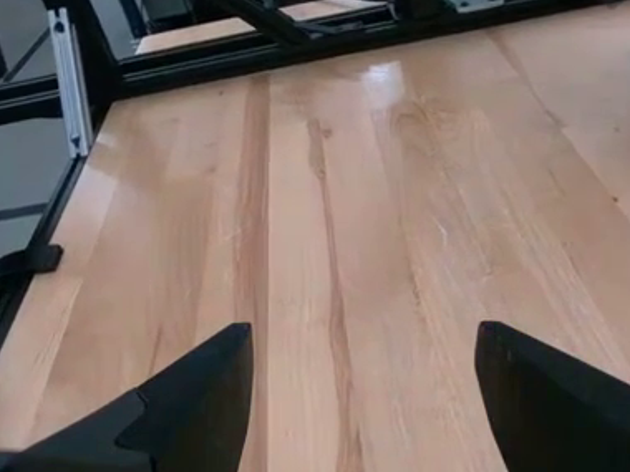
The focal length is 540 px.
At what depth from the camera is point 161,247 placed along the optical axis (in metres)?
0.394

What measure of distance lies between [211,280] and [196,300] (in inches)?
0.73

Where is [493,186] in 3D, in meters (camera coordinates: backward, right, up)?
(-0.376, 0.125, 0.035)

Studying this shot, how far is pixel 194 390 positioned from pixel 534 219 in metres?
0.317

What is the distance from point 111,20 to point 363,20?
2.806 m

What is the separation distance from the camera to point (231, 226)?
39.7 centimetres

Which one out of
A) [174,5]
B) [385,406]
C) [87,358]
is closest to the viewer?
[385,406]

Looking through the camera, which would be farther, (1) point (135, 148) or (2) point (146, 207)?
(1) point (135, 148)

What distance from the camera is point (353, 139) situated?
1.485ft

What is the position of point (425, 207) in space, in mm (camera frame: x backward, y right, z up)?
(-373, 76, 19)

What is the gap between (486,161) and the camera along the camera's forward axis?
39.8 centimetres

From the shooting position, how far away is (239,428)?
9.2 cm

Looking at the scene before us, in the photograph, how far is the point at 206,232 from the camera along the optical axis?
0.398m

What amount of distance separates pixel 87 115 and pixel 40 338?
0.878 ft

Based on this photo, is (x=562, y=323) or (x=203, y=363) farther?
(x=562, y=323)

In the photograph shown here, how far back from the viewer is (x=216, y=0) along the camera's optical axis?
0.533 meters

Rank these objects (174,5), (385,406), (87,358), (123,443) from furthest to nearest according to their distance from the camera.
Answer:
1. (174,5)
2. (87,358)
3. (385,406)
4. (123,443)

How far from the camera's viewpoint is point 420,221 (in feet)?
1.194

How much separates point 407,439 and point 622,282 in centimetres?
15.3

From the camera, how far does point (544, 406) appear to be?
0.260 ft

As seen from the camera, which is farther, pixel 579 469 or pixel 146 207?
pixel 146 207

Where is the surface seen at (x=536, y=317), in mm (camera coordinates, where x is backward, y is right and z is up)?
(-291, 120, -44)

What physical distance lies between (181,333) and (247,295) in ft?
0.155
